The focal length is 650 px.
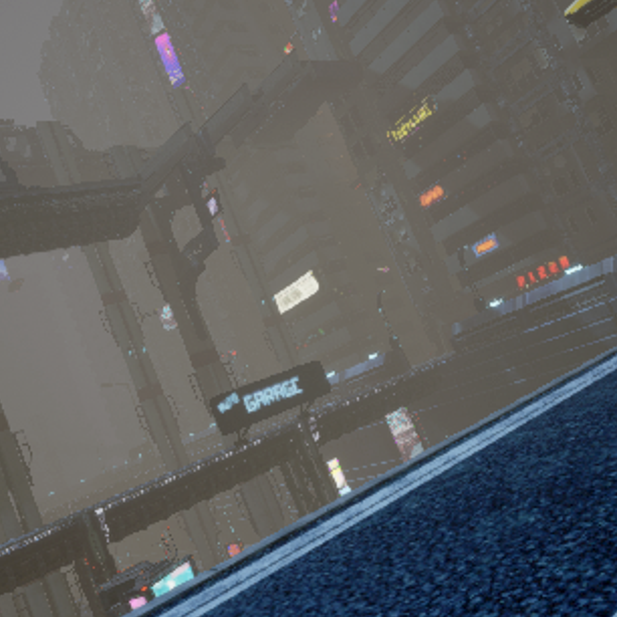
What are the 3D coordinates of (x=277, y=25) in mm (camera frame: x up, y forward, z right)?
(34062, 80155, -4043)

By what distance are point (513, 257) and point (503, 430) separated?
154ft

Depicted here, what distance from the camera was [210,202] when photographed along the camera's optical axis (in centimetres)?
4370

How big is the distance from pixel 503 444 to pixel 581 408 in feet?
3.01

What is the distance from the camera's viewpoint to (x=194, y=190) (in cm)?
4422

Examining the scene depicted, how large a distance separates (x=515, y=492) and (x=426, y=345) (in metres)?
72.8

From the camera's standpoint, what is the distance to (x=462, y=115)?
5231cm

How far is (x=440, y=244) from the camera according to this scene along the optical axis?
5979 cm

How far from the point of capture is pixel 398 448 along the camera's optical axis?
5046 centimetres

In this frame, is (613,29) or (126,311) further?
(126,311)

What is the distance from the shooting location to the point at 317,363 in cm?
3718

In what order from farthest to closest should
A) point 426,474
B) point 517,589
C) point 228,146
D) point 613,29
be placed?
1. point 228,146
2. point 613,29
3. point 426,474
4. point 517,589

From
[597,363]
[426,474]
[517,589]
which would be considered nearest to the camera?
[517,589]

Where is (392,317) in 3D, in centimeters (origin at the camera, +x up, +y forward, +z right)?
(-122, 7417, 932)

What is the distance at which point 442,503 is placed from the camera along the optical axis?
466cm

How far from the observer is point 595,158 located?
163ft

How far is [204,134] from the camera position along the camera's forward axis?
45554mm

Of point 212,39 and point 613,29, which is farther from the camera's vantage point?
point 212,39

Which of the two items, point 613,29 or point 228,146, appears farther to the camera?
point 228,146

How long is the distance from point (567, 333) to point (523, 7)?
1027 inches

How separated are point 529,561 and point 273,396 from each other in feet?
105

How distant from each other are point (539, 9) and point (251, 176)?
36.0 meters

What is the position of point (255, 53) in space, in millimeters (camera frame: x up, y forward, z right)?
(29452, 76669, -6454)
